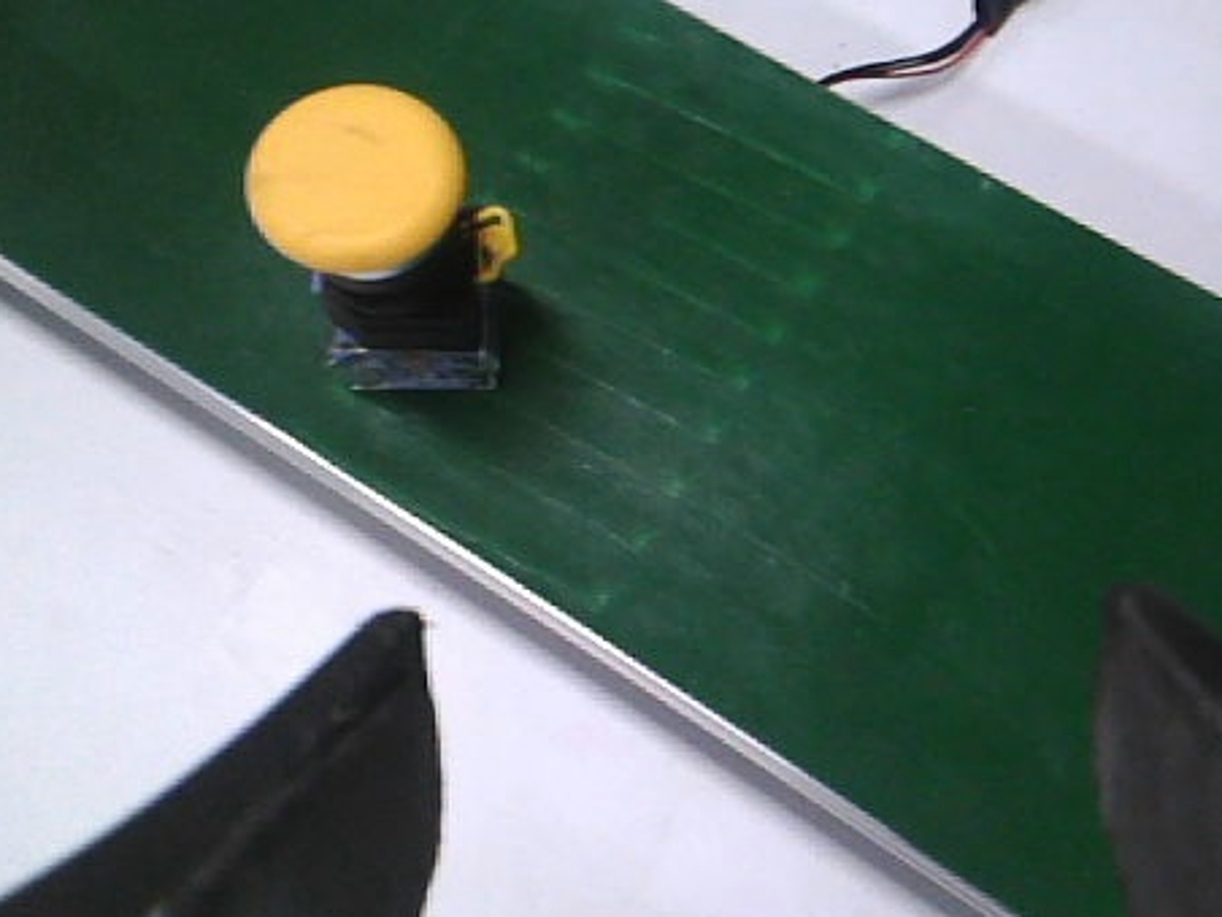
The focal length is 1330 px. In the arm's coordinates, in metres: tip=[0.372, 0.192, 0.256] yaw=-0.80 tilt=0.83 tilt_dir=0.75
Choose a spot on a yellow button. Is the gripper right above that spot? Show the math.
Yellow button: pixel (360, 163)
Spot straight below the gripper: (767, 906)
Offset right in the image ≈ -0.069 m
Offset up in the image ≈ 0.106 m
Image right, in the arm's axes = (cos(yaw), sin(yaw)) = (cos(-0.80), sin(-0.80)) = (0.697, -0.717)
Image up, in the arm's axes = (-sin(yaw), cos(yaw)) = (0.717, 0.697)
Move = offset right × image right + offset up × image up = -0.069 × (0.697, -0.717) + 0.106 × (0.717, 0.697) = (0.028, 0.123) m
Goal = tip + move = (0.372, 0.192) + (0.028, 0.123) = (0.400, 0.315) m
Distance to move = √(0.028² + 0.123²) = 0.126 m
Lined up (within 0.02 m)? 0.126 ≥ 0.02, so no
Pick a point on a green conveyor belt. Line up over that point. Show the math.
Green conveyor belt: pixel (839, 428)
Spot straight below the gripper: (767, 906)
Offset right in the image ≈ 0.017 m
Offset up in the image ≈ 0.094 m
Image right, in the arm's axes = (cos(yaw), sin(yaw)) = (cos(-0.80), sin(-0.80)) = (0.697, -0.717)
Image up, in the arm's axes = (-sin(yaw), cos(yaw)) = (0.717, 0.697)
Move = offset right × image right + offset up × image up = 0.017 × (0.697, -0.717) + 0.094 × (0.717, 0.697) = (0.079, 0.053) m
Goal = tip + move = (0.372, 0.192) + (0.079, 0.053) = (0.451, 0.245) m
Distance to move = √(0.079² + 0.053²) = 0.095 m
Lined up to begin with (within 0.02 m)? 0.095 ≥ 0.02, so no
